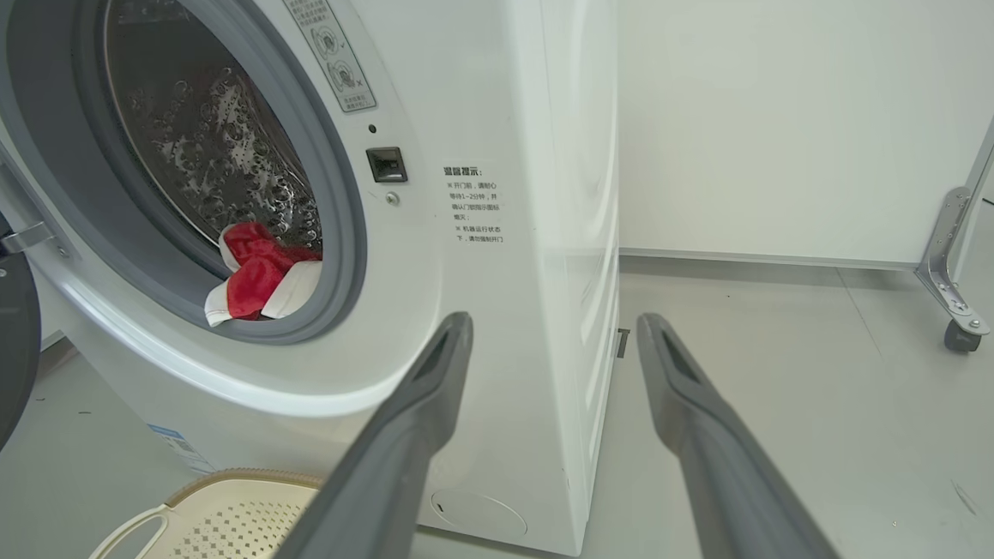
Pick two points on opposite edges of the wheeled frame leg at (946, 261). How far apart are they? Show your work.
Physical size ≈ 24.3 cm
Endpoints: (940, 209), (958, 350)
Size in pixels = √((958 - 940)² + (350 - 209)²) = 142 px
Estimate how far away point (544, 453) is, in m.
0.37
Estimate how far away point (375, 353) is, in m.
0.36
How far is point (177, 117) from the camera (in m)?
0.48
